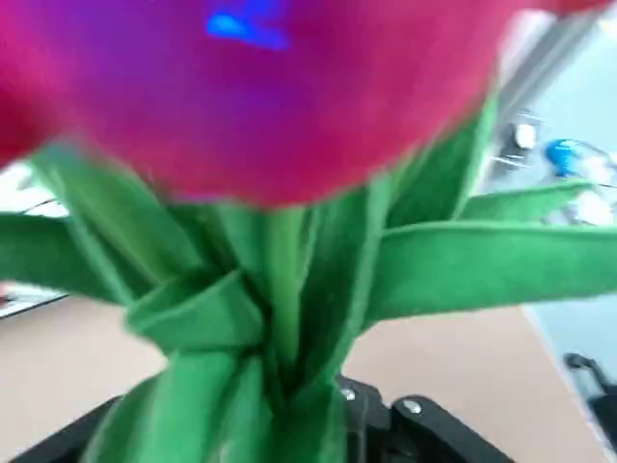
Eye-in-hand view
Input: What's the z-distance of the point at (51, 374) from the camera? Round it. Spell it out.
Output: Fifty-eight centimetres.
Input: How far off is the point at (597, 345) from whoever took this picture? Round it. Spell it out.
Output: One hundred forty-one centimetres.
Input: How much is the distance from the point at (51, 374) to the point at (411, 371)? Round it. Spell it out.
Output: Fifty-seven centimetres.
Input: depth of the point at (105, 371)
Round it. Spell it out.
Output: Fifty-nine centimetres.
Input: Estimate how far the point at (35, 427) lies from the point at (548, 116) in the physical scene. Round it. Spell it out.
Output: One hundred ninety-six centimetres.
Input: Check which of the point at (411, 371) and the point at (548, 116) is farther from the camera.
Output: The point at (548, 116).
